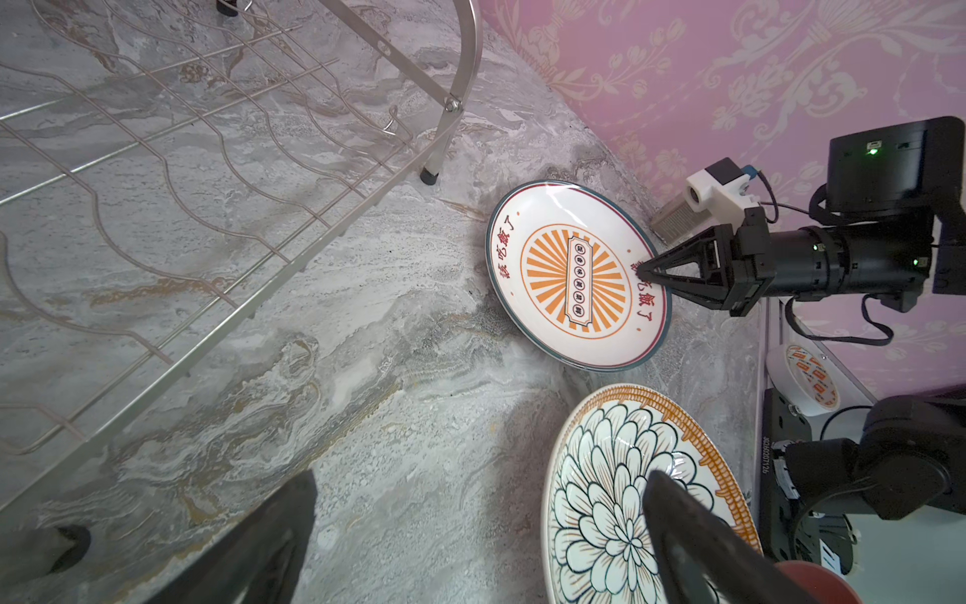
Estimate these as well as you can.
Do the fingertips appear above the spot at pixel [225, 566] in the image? Yes.
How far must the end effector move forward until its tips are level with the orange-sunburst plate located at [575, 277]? 0.267 m.
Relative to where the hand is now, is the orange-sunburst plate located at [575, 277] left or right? Right.
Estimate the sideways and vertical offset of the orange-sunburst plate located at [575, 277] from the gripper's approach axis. Right: 0.105 m and down: 0.057 m.
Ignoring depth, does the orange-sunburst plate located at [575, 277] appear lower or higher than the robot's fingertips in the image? Higher.
